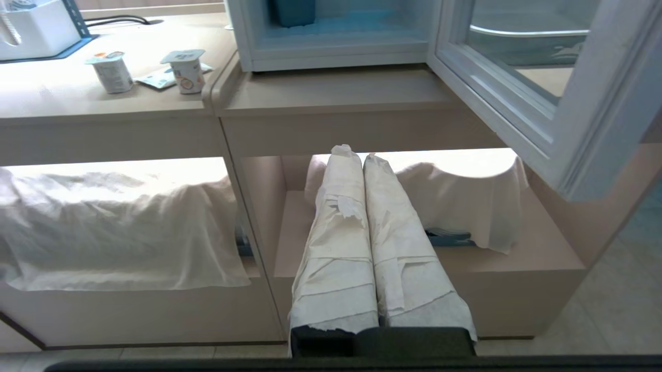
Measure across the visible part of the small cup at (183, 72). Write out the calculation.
Physical size ≈ 7.4 cm
Opposite edges: (183, 50), (183, 93)
Size in the image = 93 - 50 = 43 px
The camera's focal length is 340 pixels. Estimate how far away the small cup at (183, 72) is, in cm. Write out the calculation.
Distance from the camera = focal length * physical size / size in the image = 340 * 7.4 / 43 = 58.5 cm
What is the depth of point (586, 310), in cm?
118.6
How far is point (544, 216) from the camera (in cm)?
98.7
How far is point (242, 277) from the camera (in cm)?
88.0
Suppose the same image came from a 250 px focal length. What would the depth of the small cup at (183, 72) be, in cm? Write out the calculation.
Distance from the camera = focal length * physical size / size in the image = 250 * 7.4 / 43 = 43.0 cm
